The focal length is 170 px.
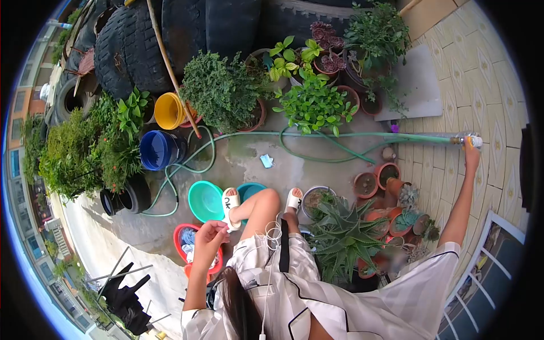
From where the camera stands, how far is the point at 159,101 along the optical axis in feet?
3.31

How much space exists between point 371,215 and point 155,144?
2.48m

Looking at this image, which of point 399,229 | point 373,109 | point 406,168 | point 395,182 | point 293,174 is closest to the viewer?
point 399,229

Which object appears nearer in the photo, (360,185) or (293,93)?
(293,93)

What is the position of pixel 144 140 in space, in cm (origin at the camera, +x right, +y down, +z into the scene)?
(-103.0, -23.0, 117.3)

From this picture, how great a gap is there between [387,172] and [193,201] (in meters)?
1.59

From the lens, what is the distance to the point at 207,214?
4.899 ft

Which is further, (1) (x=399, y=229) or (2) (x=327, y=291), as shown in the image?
(1) (x=399, y=229)

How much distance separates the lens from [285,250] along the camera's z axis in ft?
1.73

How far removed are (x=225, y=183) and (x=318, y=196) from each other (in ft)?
2.50

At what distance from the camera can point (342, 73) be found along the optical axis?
1.04m

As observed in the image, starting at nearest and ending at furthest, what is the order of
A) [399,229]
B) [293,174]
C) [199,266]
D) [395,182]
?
1. [199,266]
2. [399,229]
3. [395,182]
4. [293,174]

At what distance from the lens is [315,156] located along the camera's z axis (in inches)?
48.12

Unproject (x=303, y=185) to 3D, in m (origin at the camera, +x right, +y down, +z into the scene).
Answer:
(0.251, 0.125, 1.248)

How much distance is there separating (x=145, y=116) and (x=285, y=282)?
147.3 cm

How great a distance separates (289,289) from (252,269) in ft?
0.52

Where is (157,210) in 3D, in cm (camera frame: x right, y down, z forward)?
(-130.4, 49.1, 170.3)

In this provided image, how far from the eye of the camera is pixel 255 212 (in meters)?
0.65

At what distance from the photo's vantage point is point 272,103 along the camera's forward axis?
118.8 cm

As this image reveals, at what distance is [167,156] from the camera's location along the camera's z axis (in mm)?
1188

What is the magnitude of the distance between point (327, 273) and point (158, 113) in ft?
5.08

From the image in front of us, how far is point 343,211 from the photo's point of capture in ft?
2.40
